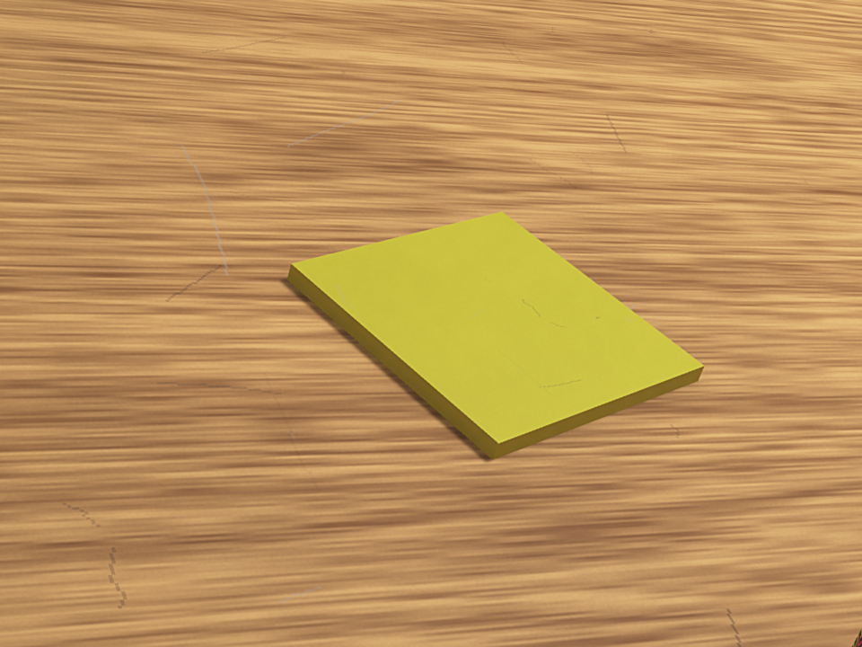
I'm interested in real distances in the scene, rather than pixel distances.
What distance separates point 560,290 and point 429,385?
59 millimetres

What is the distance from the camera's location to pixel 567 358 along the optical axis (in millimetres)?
387

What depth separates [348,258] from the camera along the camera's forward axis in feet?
1.306

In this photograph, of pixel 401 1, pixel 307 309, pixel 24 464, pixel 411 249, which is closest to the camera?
pixel 24 464

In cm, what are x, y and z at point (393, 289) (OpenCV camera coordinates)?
(-0.8, -0.8, 39.2)

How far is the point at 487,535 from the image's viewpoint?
1.101 ft

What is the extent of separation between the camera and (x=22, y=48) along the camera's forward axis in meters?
0.450

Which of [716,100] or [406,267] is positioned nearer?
[406,267]

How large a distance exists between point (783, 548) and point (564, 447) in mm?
49

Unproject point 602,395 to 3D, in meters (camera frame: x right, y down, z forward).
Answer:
(0.037, 0.016, 0.378)

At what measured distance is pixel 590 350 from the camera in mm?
393

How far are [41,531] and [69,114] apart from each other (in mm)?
153

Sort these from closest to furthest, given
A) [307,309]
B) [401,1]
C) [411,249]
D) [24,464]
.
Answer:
1. [24,464]
2. [307,309]
3. [411,249]
4. [401,1]

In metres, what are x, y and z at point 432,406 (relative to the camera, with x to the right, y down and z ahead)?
(0.000, 0.017, 0.366)

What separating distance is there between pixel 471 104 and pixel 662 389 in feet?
0.438

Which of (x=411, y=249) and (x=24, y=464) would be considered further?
(x=411, y=249)

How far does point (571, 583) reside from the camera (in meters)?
0.330

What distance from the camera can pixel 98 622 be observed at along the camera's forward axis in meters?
0.290

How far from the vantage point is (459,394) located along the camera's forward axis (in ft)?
1.196

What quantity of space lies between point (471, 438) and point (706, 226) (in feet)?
0.448

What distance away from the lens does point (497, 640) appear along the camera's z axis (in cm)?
31.2

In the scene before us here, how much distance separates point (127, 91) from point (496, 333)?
125 mm
